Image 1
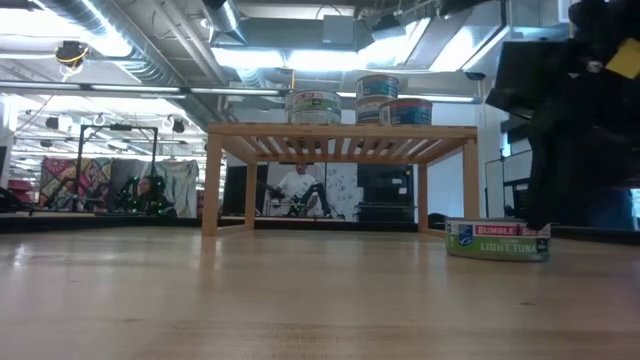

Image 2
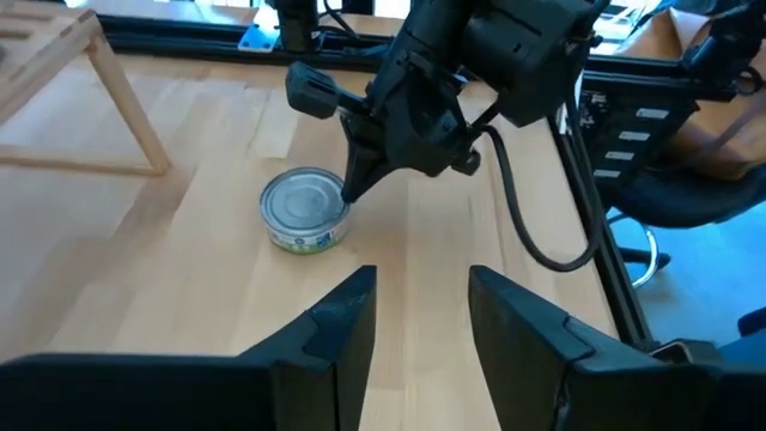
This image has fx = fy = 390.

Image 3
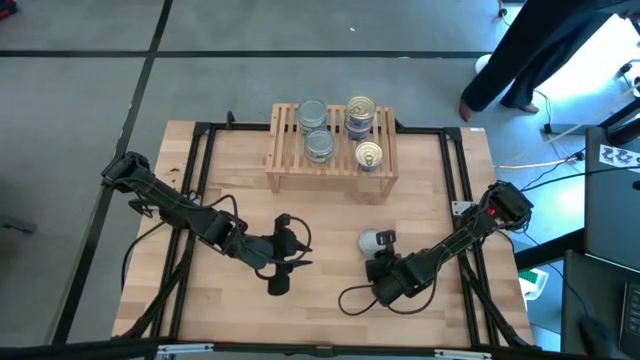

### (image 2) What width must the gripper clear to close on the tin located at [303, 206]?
Close to 72 mm.

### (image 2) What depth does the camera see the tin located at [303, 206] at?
363 mm, roughly.

